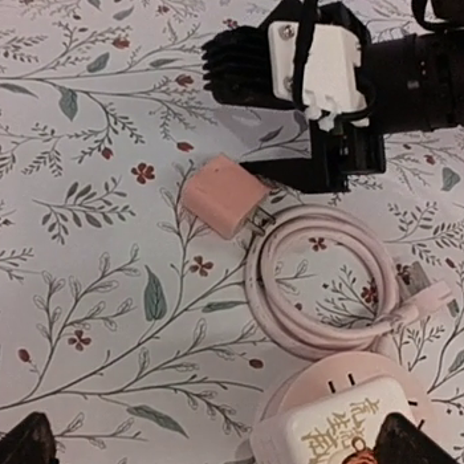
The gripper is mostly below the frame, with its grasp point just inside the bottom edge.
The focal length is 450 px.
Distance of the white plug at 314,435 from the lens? 0.151 metres
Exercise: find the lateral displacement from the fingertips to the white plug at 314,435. 0.037 metres right
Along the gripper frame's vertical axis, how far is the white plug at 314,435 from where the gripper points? 0.052 metres down
